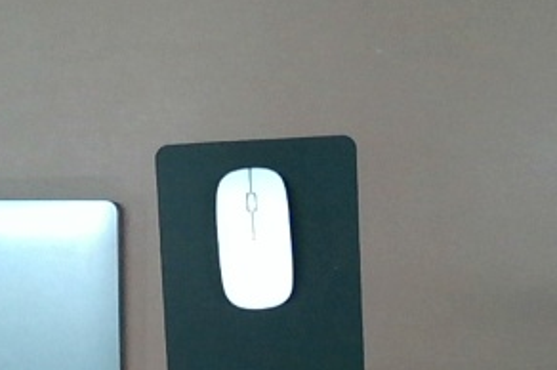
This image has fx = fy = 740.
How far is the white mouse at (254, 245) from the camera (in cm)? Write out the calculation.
True span ~ 11.4 cm
Edge pixels: (249, 168), (259, 308)
Apparent span = sqrt((259 - 249)**2 + (308 - 168)**2) = 140 px
Distance = focal length * true span / apparent span = 740 * 11.4 / 140 = 60.3 cm
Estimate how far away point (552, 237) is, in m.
0.595
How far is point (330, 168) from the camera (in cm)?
60.0
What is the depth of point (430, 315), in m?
0.606
